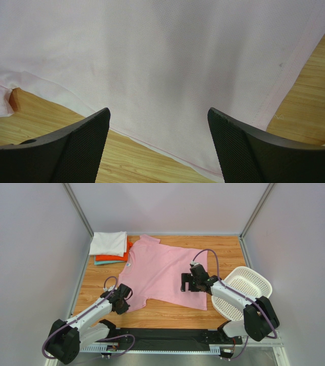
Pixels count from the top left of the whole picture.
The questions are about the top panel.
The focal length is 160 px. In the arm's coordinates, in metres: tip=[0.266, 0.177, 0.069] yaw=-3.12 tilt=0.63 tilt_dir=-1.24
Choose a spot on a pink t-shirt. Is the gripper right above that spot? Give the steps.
Pink t-shirt: pixel (164, 61)
Going straight down, the gripper lands at: (170, 91)
Gap right in the image: about -0.007 m
Gap up in the image: about 0.038 m
Image right, in the arm's axes = (cos(yaw), sin(yaw)) = (cos(-3.12), sin(-3.12)) = (-1.000, -0.022)
Image up, in the arm's axes = (-sin(yaw), cos(yaw)) = (0.022, -1.000)
Move = gap right * image right + gap up * image up = -0.007 * (-1.000, -0.022) + 0.038 * (0.022, -1.000) = (0.008, -0.038) m
Target = tip + move = (0.266, 0.177) + (0.008, -0.038) = (0.274, 0.139) m
Distance to move = sqrt(0.008^2 + (-0.038)^2) = 0.039 m
Lined up (within 0.02 m)? 0.039 >= 0.02, so no
